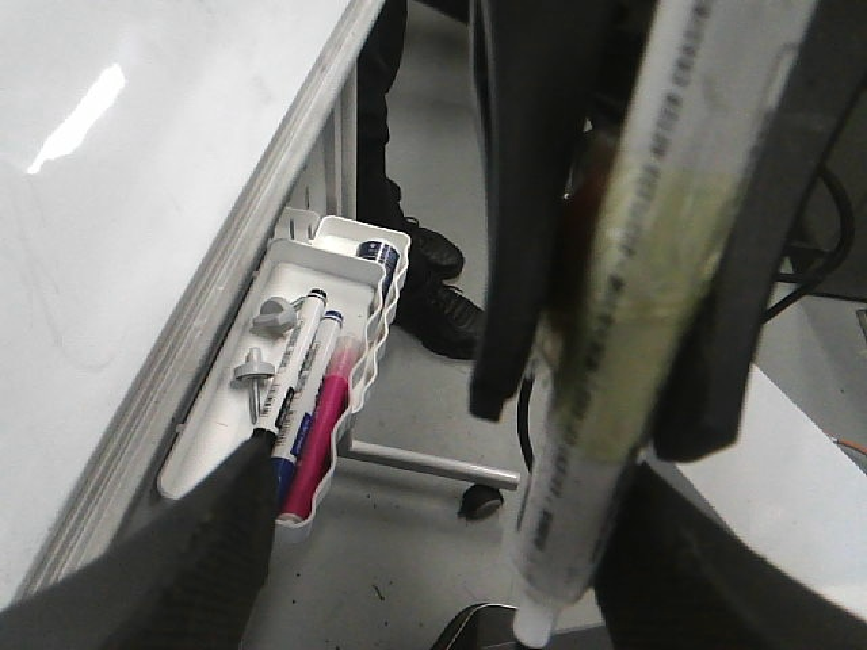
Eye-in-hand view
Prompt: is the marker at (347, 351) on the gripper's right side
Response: No.

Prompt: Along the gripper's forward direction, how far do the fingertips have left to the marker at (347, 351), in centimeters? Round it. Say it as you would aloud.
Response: Thirty centimetres.

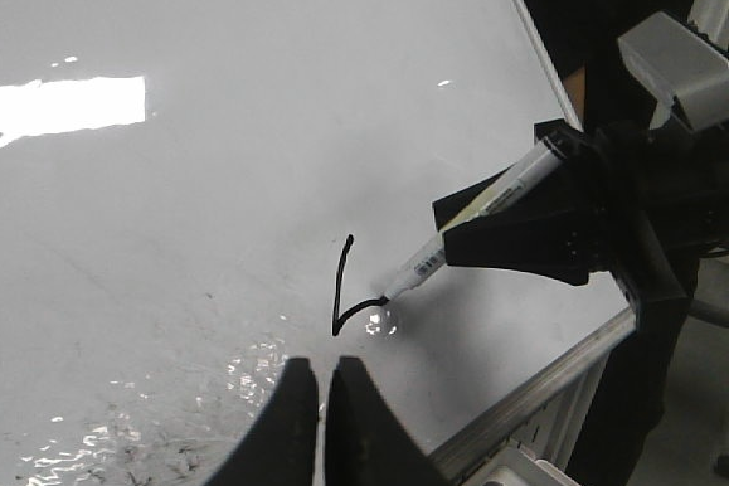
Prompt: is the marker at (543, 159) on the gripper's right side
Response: Yes.

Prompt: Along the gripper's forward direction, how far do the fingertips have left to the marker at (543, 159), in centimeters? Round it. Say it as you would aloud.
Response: Nineteen centimetres.

